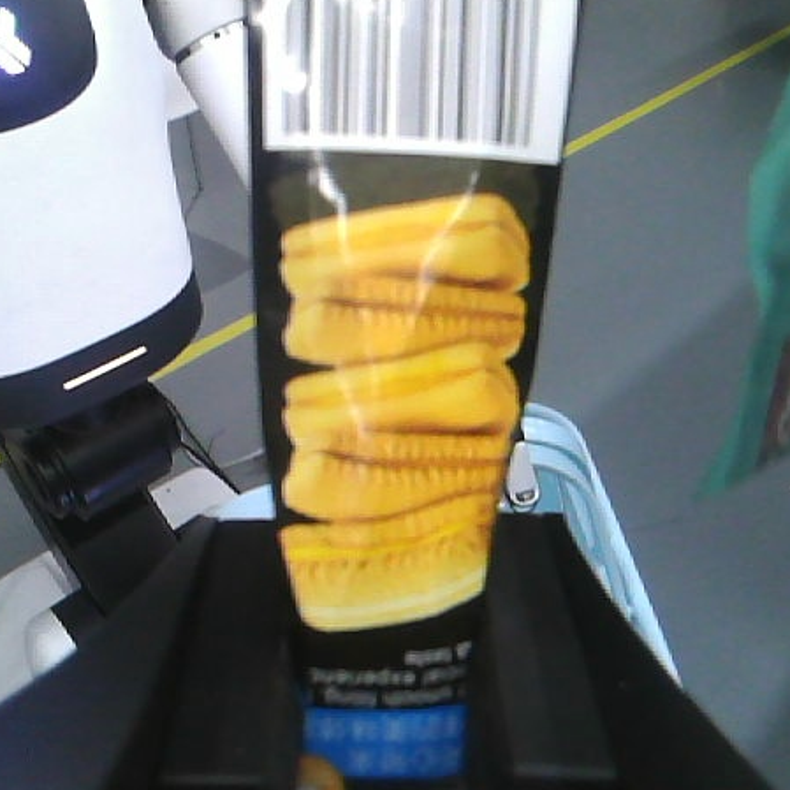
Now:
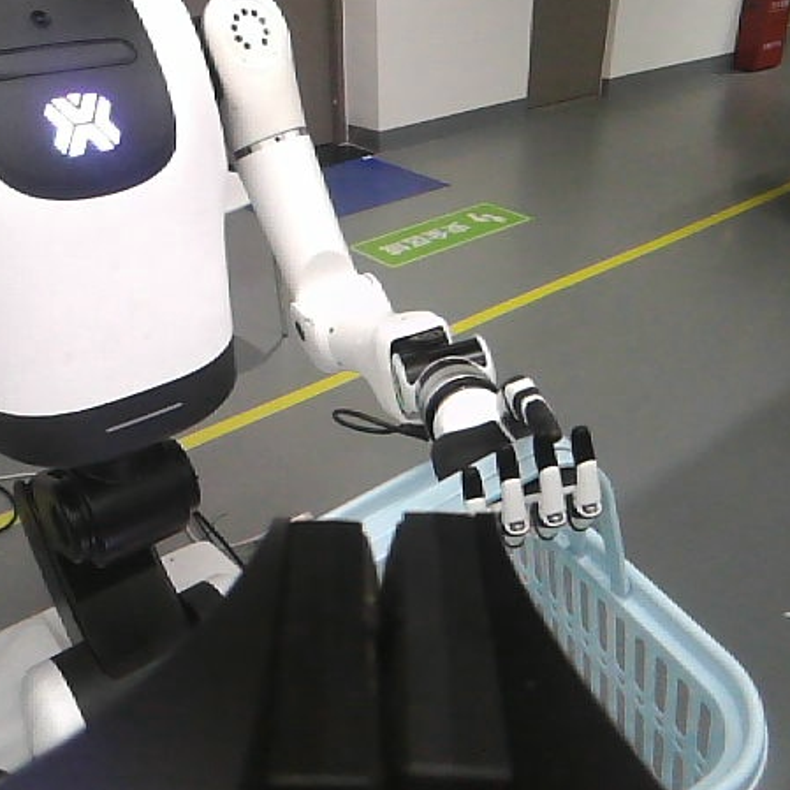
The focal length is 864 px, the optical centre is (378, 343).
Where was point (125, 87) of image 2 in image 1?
out of view
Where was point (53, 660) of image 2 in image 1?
[52, 610]
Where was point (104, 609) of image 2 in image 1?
[99, 553]
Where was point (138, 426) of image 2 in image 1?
[98, 380]
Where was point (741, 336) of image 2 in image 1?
[739, 200]
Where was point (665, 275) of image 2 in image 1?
[658, 141]
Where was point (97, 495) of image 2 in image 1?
[70, 447]
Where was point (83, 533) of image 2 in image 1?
[60, 489]
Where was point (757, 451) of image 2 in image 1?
[759, 320]
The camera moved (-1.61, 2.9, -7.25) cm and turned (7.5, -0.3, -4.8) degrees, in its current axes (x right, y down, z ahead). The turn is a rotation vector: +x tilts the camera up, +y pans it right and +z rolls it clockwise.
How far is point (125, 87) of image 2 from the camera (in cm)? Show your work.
In image 1: out of view, so can't triangulate
Depth ≈ 71.8 cm
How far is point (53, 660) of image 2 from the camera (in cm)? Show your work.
In image 1: (52, 610)
Lens distortion: small
Corrected for the turn = (52, 610) rotated by (-7.5, 0.3, 4.8) degrees = (14, 709)
Parallax in y = 709 - 660 = 49 px
Pixels from centre = 709 - 343 = 366 px
Depth = (focal length × move down - pixels from centre × move ahead) / parallax = (864 × 2.9 - 366 × (-7.25)) / 49 = (2505.6 - (-2653.5)) / 49 = 5159.1 / 49 = 105.3 cm
